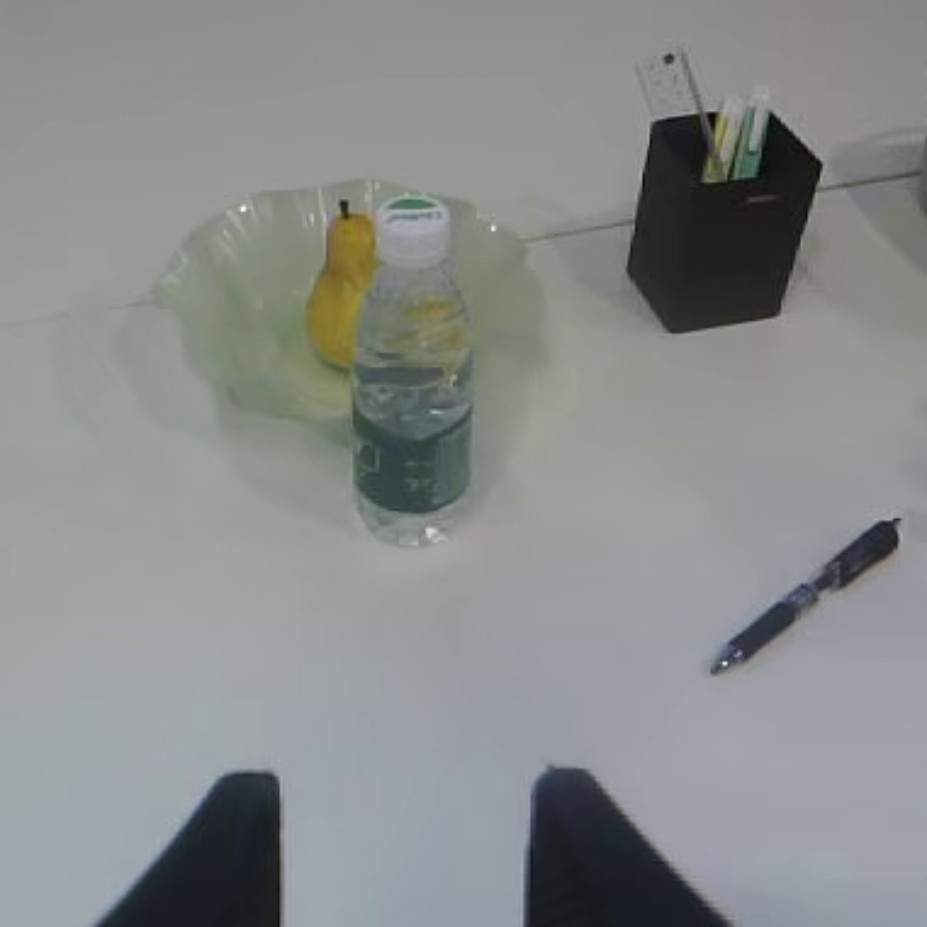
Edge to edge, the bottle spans 0.054 meters.
